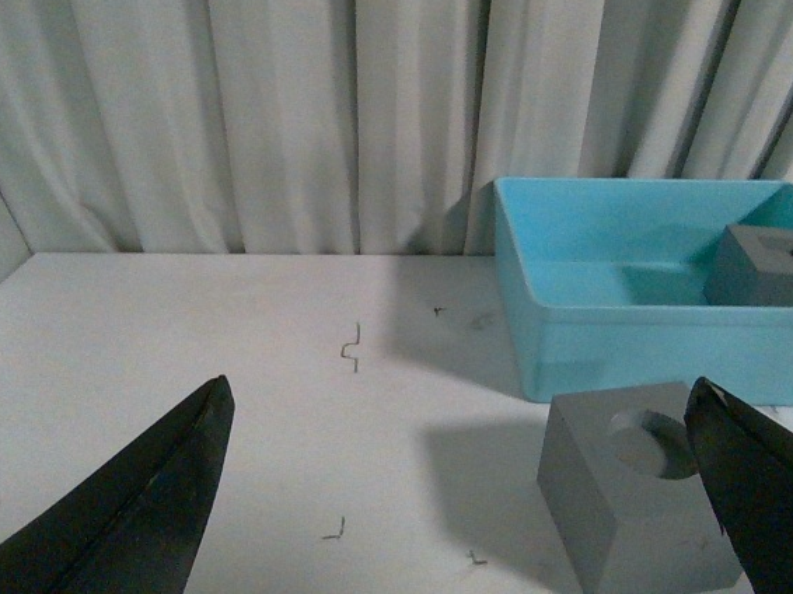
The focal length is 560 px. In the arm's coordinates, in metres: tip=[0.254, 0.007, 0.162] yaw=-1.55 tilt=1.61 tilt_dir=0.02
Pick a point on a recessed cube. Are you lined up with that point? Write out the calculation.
Recessed cube: pixel (636, 523)
Where the gripper would land if it went straight down: below the picture
Error right in the picture ≈ 0.113 m
Error up in the picture ≈ 0.104 m
Picture right, in the arm's axes = (cos(yaw), sin(yaw)) = (cos(-1.55), sin(-1.55)) = (0.021, -1.000)
Picture up, in the arm's axes = (-sin(yaw), cos(yaw)) = (1.000, 0.021)
Move = error right × picture right + error up × picture up = 0.113 × (0.021, -1.000) + 0.104 × (1.000, 0.021) = (0.106, -0.111) m
New position = tip + move = (0.254, 0.007) + (0.106, -0.111) = (0.360, -0.104) m
Distance to move = √(0.106² + (-0.111)²) = 0.153 m
Lined up (within 0.02 m)? 0.153 ≥ 0.02, so no
